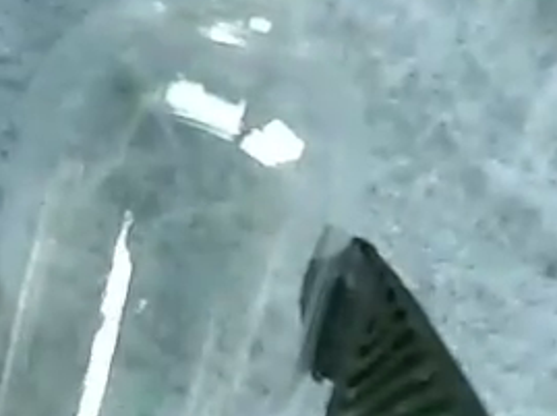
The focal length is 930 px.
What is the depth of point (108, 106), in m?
0.124
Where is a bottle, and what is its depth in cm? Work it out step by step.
Location: (139, 131)
Edges: (8, 225), (301, 277)
Size in the image = sqrt((301 - 8)^2 + (277 - 225)^2) = 298 px
Real size ≈ 4.1 cm
Distance = focal length * real size / size in the image = 930 * 4.1 / 298 = 12.8 cm
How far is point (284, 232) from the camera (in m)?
0.125
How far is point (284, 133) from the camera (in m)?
0.123
